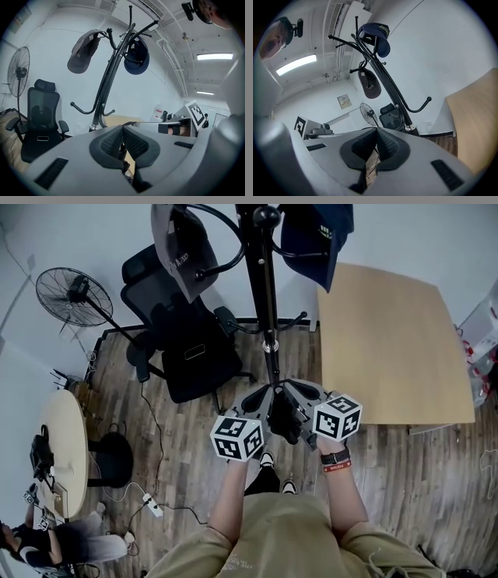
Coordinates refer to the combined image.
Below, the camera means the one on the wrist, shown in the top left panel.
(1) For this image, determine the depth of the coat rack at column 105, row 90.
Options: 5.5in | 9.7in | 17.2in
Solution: 9.7in
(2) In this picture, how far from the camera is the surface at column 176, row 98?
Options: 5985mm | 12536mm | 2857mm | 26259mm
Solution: 2857mm
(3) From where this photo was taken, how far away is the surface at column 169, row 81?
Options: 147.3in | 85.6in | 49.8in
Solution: 85.6in
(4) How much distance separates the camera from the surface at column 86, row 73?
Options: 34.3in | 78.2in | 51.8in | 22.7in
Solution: 34.3in
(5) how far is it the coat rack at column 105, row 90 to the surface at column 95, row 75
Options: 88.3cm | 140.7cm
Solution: 88.3cm
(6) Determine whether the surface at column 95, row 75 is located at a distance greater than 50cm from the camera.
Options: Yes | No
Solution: Yes
